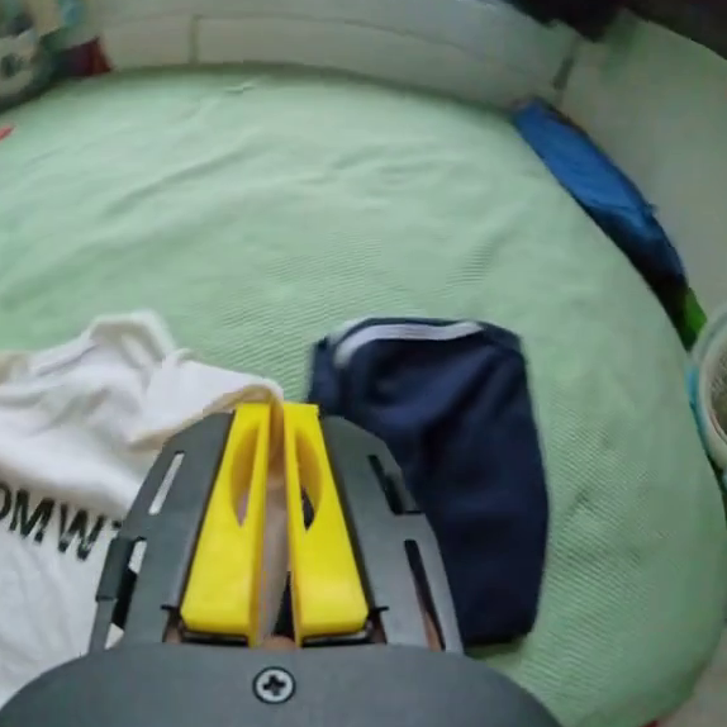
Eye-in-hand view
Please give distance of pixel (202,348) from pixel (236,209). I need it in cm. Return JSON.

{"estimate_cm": 24.4}

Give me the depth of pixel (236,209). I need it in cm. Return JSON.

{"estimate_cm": 45.5}

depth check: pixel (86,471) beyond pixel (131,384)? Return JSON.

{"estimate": false}

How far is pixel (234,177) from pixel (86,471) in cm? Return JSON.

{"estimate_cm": 48.1}

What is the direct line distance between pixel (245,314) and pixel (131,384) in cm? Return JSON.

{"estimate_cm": 13.5}

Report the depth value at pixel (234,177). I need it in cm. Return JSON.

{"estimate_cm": 50.6}

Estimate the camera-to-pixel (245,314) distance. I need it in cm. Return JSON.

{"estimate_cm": 35.2}

